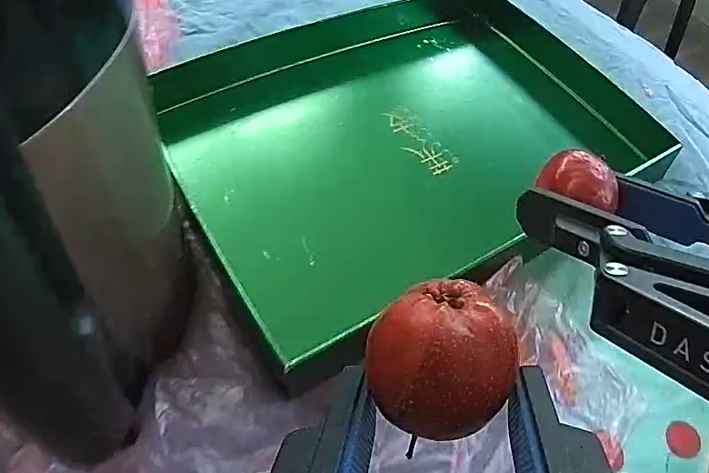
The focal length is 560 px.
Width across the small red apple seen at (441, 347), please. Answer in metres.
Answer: 0.032 metres
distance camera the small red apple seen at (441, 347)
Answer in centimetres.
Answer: 10.3 centimetres
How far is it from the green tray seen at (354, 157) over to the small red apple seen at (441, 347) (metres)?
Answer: 0.248 metres
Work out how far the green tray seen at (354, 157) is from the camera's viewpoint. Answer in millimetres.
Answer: 335 millimetres
